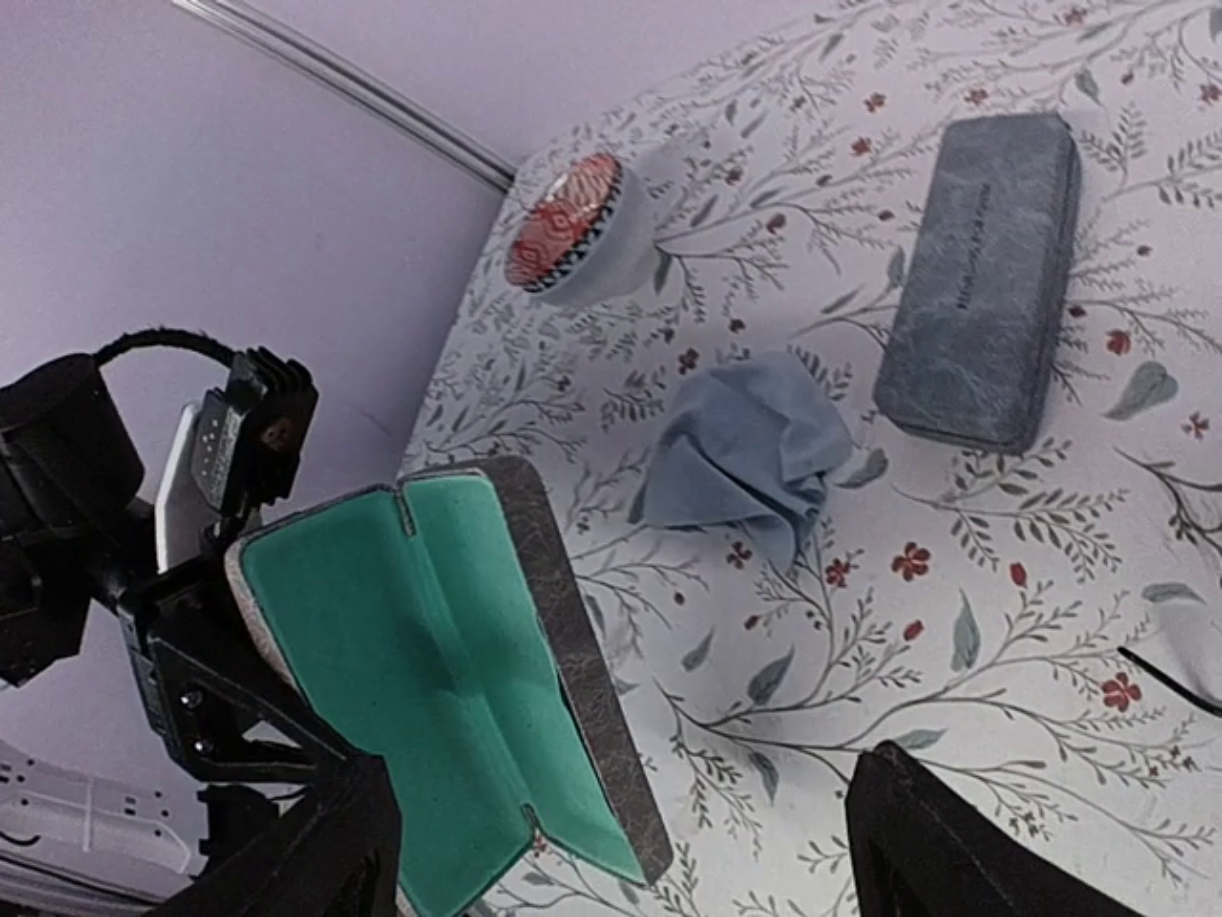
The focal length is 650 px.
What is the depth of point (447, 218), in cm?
77.1
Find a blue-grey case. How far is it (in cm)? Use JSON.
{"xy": [965, 371], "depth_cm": 22.6}
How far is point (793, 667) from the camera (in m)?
0.275
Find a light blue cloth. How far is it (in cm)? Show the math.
Location: (753, 438)
Endpoints: (724, 523), (791, 356)
Apparent size = sqrt((791 - 724)**2 + (523 - 356)**2) = 180 px
True size ~ 9.4 cm
Depth = focal length * true size / apparent size = 650 * 9.4 / 180 = 33.9 cm
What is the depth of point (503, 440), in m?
0.535
